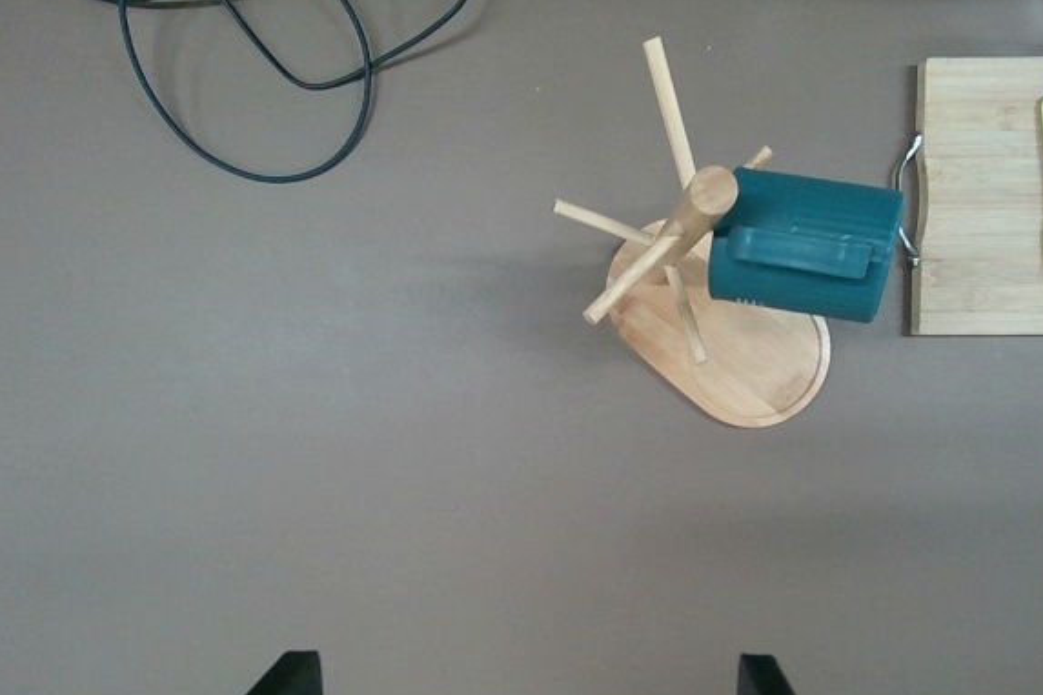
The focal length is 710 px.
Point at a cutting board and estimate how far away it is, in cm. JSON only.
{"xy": [982, 281], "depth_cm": 62.3}
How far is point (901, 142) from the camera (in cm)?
62.8
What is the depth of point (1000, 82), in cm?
60.9
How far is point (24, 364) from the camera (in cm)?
64.4
